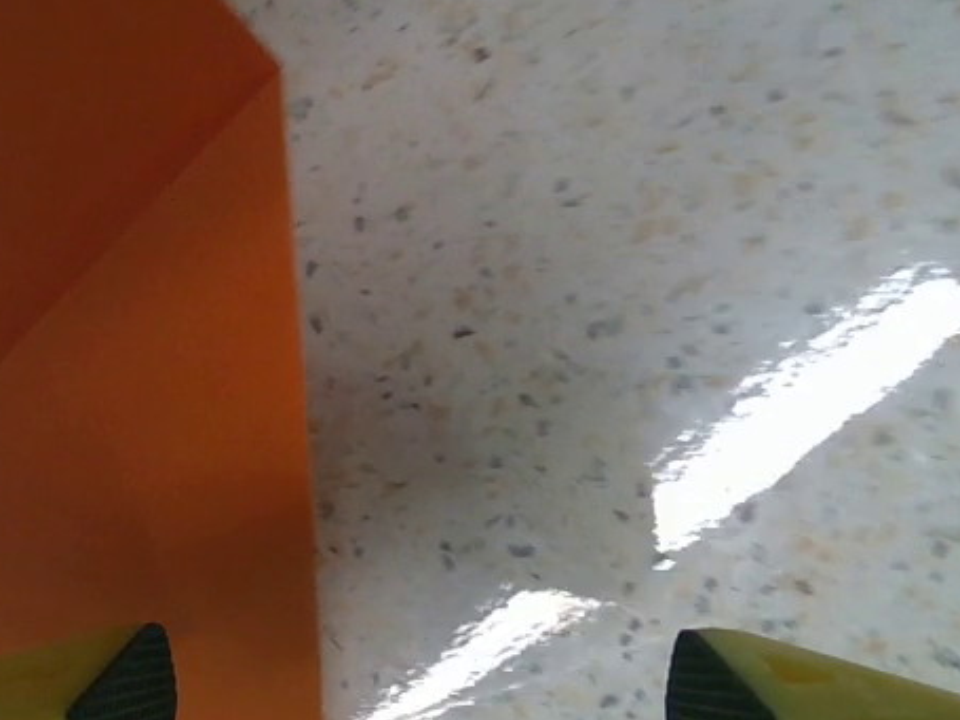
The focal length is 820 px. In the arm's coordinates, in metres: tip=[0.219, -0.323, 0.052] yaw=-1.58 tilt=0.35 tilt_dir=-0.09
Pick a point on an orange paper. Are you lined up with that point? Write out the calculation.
Orange paper: pixel (15, 302)
Where the gripper would land: (413, 550)
Offset right in the image ≈ -0.060 m
Offset up in the image ≈ 0.040 m
Image right, in the arm's axes = (cos(yaw), sin(yaw)) = (cos(-1.58), sin(-1.58)) = (-0.009, -1.000)
Image up, in the arm's axes = (-sin(yaw), cos(yaw)) = (1.000, -0.009)
Move = offset right × image right + offset up × image up = -0.060 × (-0.009, -1.000) + 0.040 × (1.000, -0.009) = (0.041, 0.060) m
Goal = tip + move = (0.219, -0.323) + (0.041, 0.060) = (0.260, -0.263) m
Length of the move = √(0.041² + 0.060²) = 0.073 m
Lined up (within 0.02 m)? 0.073 ≥ 0.02, so no
